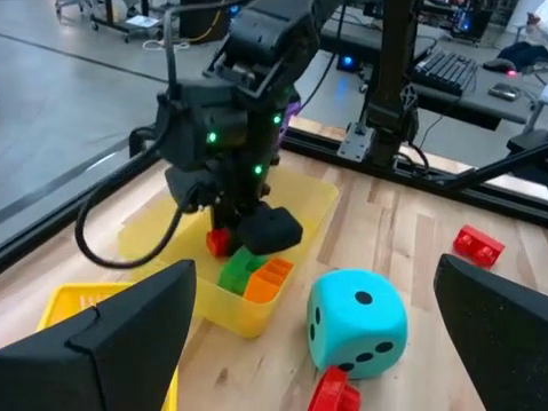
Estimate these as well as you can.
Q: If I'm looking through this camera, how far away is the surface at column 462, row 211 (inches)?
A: 25.7 inches.
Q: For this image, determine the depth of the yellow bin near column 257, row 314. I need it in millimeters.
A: 351 millimeters.
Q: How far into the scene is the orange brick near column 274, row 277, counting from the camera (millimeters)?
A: 386 millimeters.
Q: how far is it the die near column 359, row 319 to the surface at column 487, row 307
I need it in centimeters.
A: 26.2 centimeters.
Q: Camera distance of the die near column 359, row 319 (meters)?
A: 0.329 meters.
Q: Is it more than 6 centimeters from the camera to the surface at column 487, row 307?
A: Yes.
